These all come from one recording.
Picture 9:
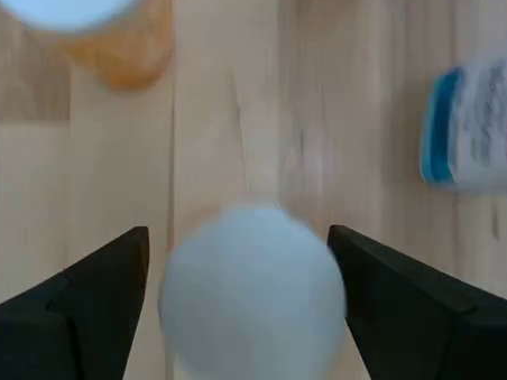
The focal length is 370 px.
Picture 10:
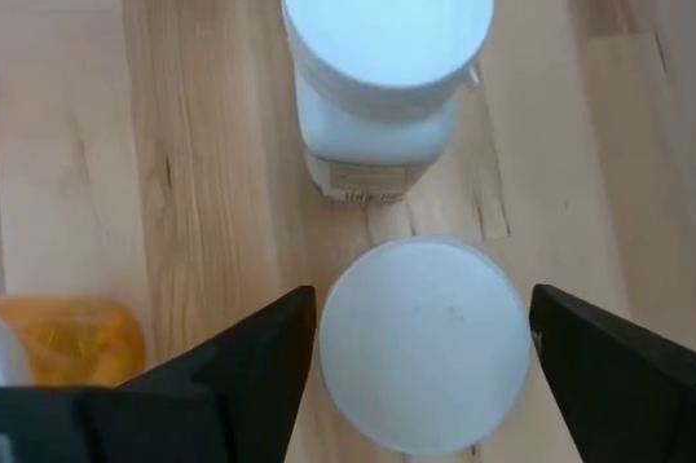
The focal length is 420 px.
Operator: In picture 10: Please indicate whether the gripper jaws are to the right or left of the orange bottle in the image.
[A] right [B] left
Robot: [A] right
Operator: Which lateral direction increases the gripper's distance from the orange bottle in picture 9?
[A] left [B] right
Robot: [B] right
